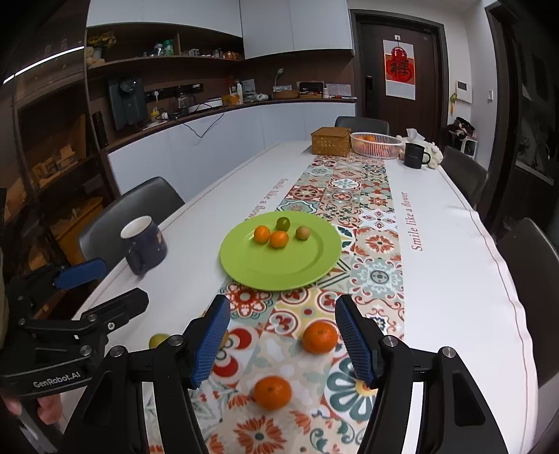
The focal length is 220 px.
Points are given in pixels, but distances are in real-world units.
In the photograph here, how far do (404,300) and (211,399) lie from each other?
29.8cm

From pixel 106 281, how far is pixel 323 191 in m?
0.598

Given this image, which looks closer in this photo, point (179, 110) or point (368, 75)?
point (179, 110)

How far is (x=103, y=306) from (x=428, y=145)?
1121 millimetres

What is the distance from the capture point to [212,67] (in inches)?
59.32

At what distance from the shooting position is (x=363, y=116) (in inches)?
71.04

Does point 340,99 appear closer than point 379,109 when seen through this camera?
Yes

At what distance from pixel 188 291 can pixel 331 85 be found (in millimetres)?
2142

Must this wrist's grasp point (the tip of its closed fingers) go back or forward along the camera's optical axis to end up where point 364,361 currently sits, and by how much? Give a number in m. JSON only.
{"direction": "back", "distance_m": 0.057}

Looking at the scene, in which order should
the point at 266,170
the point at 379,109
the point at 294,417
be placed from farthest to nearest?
the point at 379,109 > the point at 266,170 > the point at 294,417

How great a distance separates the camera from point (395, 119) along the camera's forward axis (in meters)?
1.780

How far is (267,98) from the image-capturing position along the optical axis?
1.830 m

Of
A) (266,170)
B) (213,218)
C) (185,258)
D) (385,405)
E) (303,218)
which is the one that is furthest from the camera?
(266,170)

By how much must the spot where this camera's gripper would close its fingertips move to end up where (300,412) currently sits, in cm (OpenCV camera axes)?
(1.8, 15.1, 5.0)

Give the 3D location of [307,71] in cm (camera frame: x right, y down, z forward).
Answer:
(24.3, -167.2, 163.7)

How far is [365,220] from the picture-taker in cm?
45.6

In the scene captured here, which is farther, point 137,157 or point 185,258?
point 137,157

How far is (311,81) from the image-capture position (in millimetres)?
1690

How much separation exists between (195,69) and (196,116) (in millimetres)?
822

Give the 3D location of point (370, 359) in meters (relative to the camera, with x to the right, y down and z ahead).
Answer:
(0.034, 0.047, 0.070)

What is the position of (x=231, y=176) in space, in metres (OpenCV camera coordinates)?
(-0.186, -0.235, 0.751)

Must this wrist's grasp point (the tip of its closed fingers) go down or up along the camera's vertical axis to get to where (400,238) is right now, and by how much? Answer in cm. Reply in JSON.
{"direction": "up", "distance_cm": 4.1}

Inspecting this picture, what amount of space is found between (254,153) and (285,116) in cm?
46.9

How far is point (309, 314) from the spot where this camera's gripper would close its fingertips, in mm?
173

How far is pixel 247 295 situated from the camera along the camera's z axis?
0.322m

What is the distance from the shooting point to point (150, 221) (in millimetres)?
382

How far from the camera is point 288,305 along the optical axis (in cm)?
30.2
